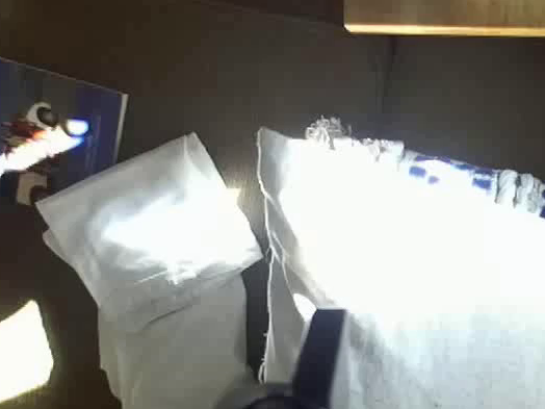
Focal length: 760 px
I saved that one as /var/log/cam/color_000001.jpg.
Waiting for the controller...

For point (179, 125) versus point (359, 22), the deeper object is point (179, 125).
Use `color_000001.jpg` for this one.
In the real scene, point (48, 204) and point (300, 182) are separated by 36.7 centimeters, point to point.
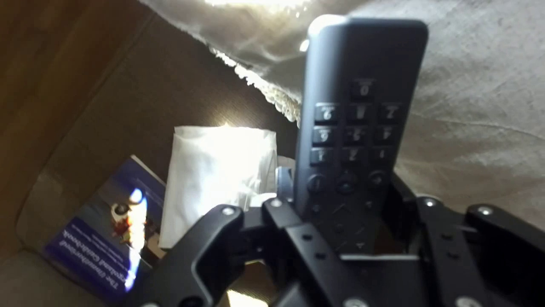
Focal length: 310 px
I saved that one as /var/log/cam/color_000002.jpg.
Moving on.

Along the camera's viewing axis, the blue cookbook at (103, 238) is 52.3 centimeters out.
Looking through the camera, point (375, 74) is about 11.7 centimeters away.
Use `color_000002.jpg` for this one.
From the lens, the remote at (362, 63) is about 11.5 centimeters away.
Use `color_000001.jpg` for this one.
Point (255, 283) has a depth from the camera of 86.6 centimeters.
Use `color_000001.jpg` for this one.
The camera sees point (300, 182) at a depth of 59.5 centimeters.
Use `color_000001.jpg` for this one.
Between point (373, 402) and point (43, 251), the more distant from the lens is point (43, 251).
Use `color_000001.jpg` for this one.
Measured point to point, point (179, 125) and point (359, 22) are 33.8 centimeters apart.
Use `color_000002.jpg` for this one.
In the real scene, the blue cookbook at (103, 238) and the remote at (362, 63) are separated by 54.6 centimeters, point to point.
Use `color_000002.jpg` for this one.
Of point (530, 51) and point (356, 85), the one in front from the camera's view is point (356, 85).
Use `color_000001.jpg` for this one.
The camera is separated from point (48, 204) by 85.9 centimeters.
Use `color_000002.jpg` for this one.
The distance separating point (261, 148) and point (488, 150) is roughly 30.1 centimeters.
